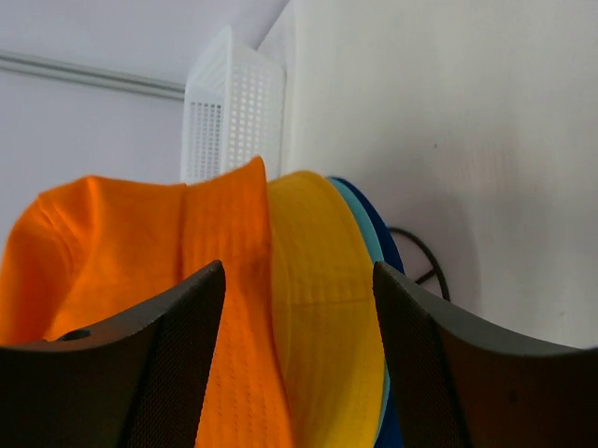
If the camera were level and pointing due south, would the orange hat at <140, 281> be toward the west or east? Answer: east
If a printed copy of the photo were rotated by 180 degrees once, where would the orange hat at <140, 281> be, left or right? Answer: right
